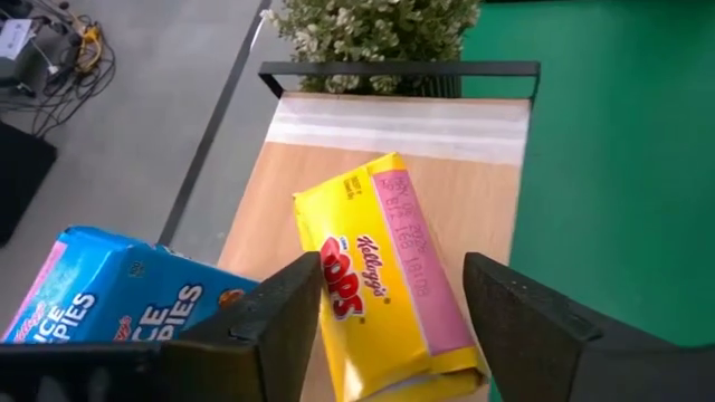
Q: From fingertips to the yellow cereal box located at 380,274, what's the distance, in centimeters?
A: 1.0 centimeters from the fingertips.
